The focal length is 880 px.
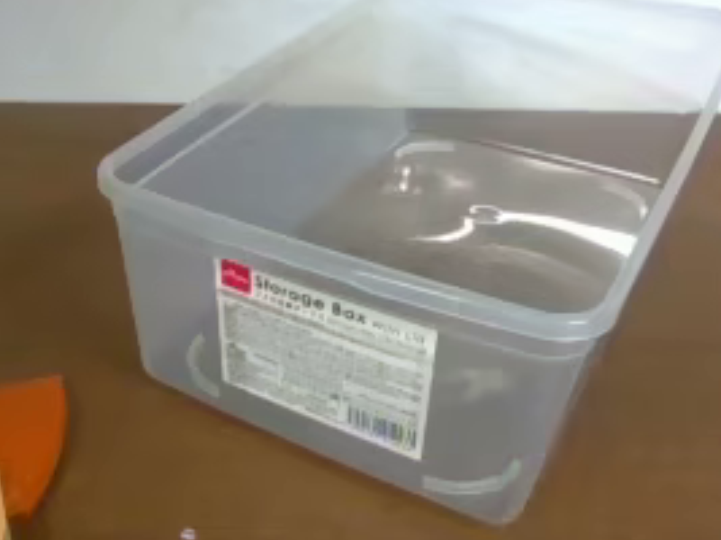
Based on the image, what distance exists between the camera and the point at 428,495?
32.0cm

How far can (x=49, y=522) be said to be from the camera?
0.30 m

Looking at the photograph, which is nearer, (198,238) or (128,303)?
(198,238)

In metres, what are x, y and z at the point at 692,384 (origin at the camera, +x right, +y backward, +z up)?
(0.136, -0.396, -0.049)

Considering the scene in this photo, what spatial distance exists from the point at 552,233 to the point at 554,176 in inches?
2.62

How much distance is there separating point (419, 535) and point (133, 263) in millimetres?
142

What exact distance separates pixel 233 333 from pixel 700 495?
18.1cm

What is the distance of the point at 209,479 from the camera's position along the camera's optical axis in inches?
12.75

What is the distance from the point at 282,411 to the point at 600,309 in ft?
0.40

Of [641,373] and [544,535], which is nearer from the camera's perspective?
[544,535]

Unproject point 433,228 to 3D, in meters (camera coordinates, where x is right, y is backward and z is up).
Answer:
(0.037, -0.491, 0.022)

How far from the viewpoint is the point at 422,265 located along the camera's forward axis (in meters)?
0.46

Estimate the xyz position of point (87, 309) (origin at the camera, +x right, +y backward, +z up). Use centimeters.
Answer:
(-13.1, -40.7, -1.9)

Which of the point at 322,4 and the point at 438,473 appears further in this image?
the point at 322,4

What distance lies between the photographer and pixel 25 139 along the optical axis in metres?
0.55

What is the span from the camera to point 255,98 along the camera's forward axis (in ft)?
1.28

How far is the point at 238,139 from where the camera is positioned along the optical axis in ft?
1.27

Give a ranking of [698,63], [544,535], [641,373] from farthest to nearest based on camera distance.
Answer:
[698,63]
[641,373]
[544,535]

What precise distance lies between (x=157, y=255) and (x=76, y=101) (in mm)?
346

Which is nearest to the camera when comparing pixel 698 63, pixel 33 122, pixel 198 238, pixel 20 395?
pixel 198 238

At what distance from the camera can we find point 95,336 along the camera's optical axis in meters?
0.39

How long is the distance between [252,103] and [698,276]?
0.24 meters

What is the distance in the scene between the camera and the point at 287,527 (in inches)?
12.19
